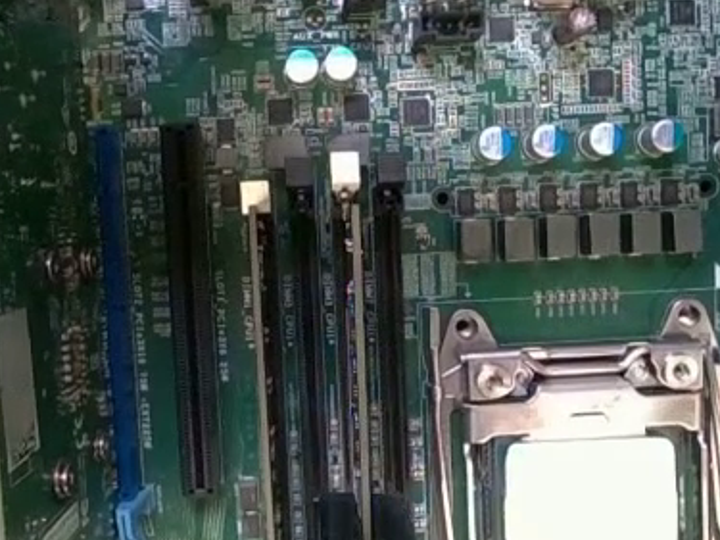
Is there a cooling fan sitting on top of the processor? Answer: No, there is no fan on the processor.
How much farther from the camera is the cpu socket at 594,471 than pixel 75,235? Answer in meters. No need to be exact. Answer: With pixel 75,235 set to zero depth, the cpu socket at 594,471 sits at 0.03 meters.
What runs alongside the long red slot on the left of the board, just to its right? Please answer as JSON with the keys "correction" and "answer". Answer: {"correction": "The long slot on the left is blue, not red.", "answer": "A long black slot"}
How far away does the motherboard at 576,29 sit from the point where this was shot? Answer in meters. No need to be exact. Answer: From the lens, the motherboard at 576,29 is about 0.18 meters away.
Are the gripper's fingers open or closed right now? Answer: Nearly closed
